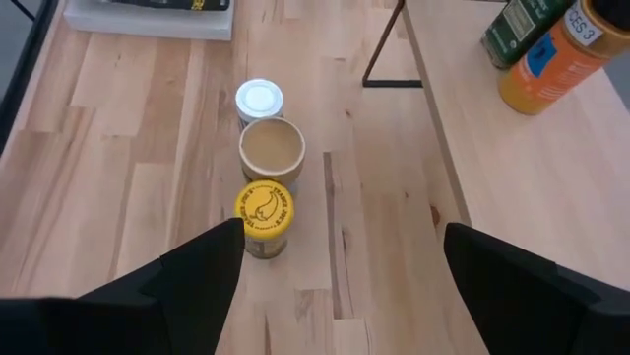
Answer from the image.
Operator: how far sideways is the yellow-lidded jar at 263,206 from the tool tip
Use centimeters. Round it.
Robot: 5 left
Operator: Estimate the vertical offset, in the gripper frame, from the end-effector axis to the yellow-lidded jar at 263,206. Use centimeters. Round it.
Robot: 5 down
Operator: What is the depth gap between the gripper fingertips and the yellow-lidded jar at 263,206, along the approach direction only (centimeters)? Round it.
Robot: 14
